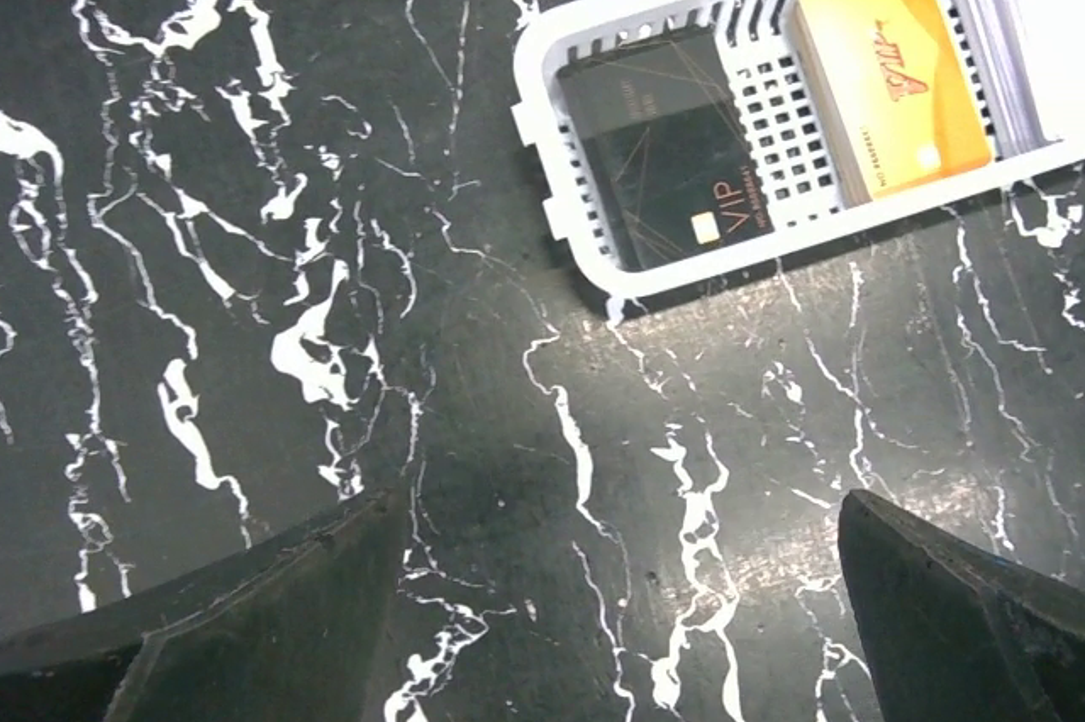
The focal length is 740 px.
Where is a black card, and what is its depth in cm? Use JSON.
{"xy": [645, 92], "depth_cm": 27.9}
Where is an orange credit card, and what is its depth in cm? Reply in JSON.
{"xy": [894, 90], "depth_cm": 28.4}
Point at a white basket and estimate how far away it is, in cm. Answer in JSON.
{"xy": [755, 53], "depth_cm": 30.1}
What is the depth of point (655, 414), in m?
0.301
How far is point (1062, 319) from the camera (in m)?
0.316
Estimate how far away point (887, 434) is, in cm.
31.0
